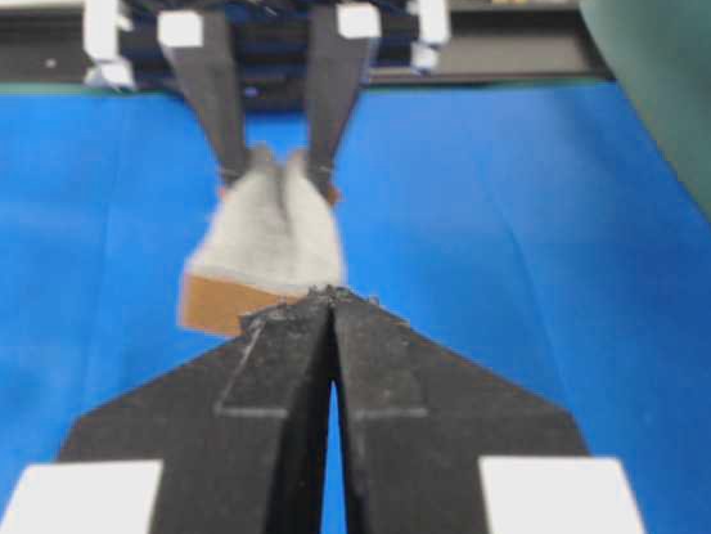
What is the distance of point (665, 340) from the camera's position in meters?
0.525

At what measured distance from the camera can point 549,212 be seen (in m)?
0.628

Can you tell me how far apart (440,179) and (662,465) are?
0.288m

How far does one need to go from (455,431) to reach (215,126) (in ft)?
0.908

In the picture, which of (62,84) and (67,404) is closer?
(67,404)

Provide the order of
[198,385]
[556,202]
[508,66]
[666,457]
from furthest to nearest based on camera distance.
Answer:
[508,66], [556,202], [666,457], [198,385]

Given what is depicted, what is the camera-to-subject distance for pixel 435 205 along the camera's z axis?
62.9 cm

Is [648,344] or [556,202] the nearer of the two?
[648,344]

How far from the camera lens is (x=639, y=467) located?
447mm

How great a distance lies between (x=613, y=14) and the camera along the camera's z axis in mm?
807

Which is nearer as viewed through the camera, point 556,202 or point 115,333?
point 115,333

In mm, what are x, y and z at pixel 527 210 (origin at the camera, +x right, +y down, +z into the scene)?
(129, -42, 628)

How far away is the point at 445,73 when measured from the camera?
31.34 inches

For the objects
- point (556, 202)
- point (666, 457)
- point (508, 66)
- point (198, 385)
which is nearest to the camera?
point (198, 385)

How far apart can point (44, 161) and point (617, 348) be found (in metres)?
0.447

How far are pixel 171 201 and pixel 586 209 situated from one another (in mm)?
311

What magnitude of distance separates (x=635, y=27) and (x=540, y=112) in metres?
0.120

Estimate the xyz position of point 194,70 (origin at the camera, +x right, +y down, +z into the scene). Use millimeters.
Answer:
(-64, -78, 330)

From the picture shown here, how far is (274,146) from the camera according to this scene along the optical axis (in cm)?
68.1

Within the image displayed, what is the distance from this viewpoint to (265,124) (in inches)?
27.82

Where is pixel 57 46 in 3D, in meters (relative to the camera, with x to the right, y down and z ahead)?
(-0.289, -0.213, 0.808)

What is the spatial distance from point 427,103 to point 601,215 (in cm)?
20.1

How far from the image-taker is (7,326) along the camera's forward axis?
0.509m
